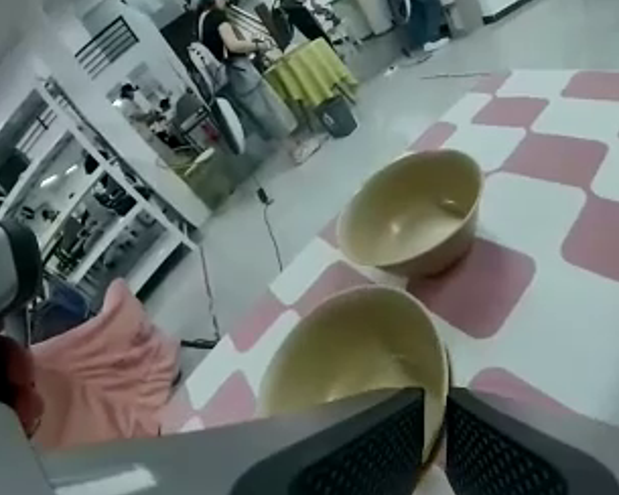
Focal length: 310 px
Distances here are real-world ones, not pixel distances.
- distance the point at x=601, y=29 to the point at x=281, y=262: 2.89 m
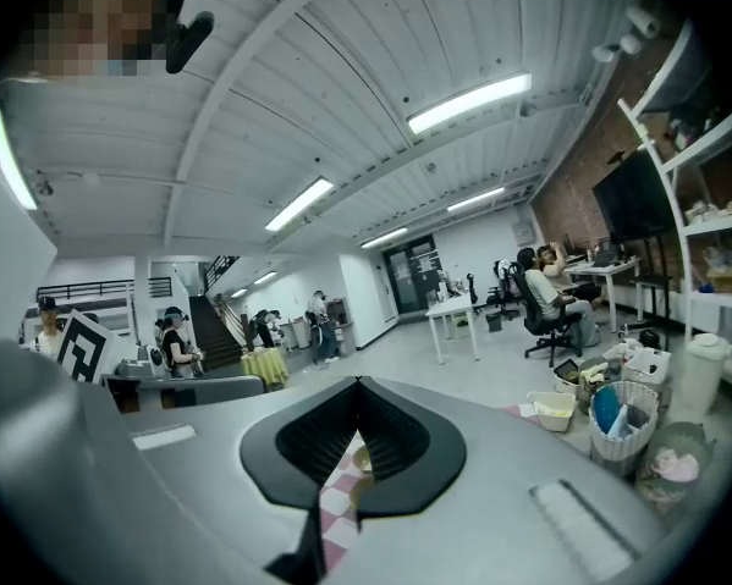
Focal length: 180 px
- distance the point at x=320, y=164 to the point at x=317, y=329: 3.04 m
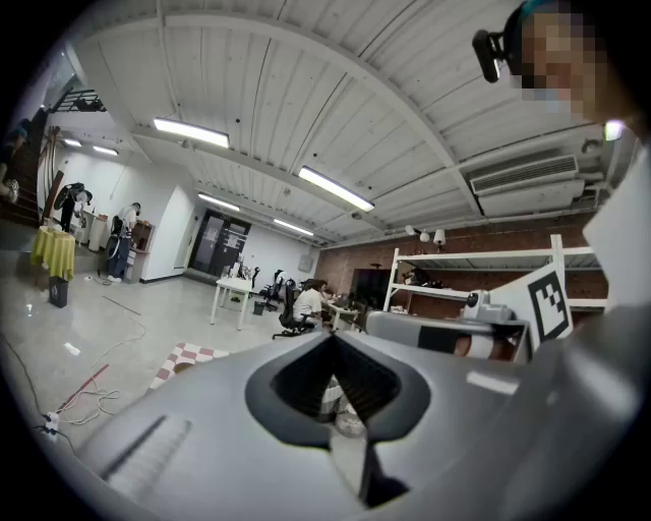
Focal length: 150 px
- distance the point at x=451, y=240 to the point at x=342, y=124: 2.33 m
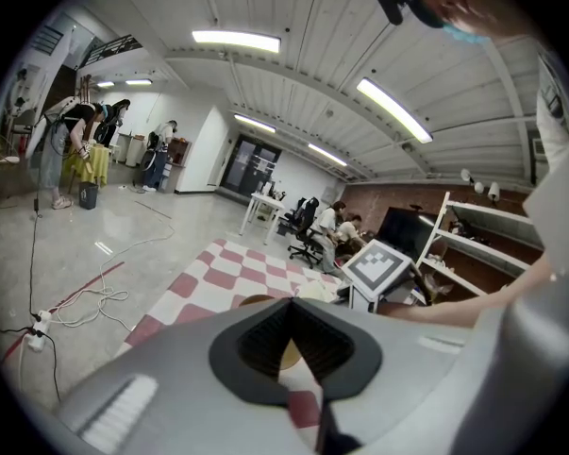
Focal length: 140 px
- distance the point at x=264, y=248 to the point at x=377, y=250: 2.32 m
